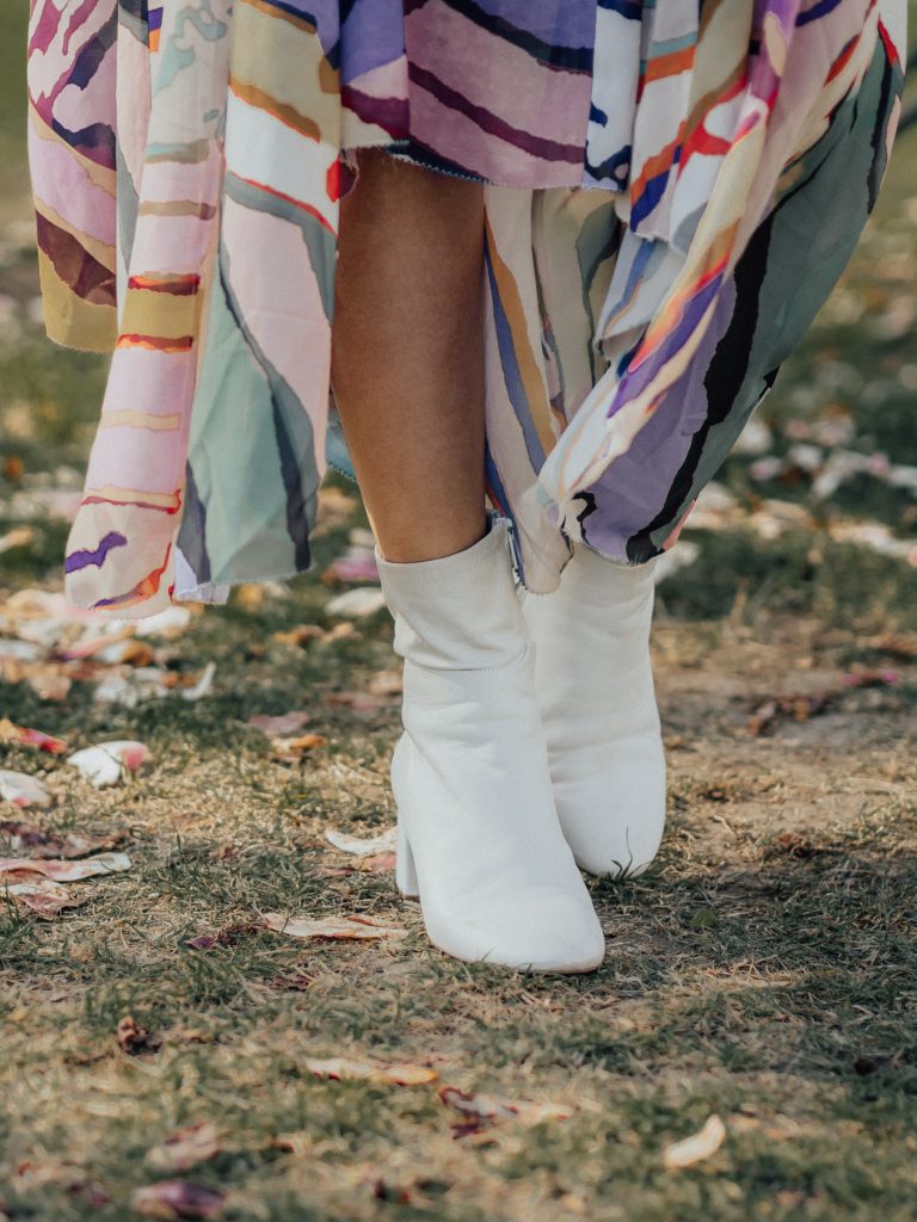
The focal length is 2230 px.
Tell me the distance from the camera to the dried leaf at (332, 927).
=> 4 ft
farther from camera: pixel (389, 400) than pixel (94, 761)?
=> no
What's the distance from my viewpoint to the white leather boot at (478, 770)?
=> 4 ft
